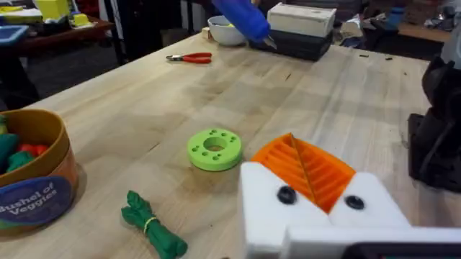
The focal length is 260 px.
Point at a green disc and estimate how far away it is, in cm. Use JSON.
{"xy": [215, 144], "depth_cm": 44.2}
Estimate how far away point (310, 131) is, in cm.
49.5
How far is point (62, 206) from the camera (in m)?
0.325
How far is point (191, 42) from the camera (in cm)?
89.9
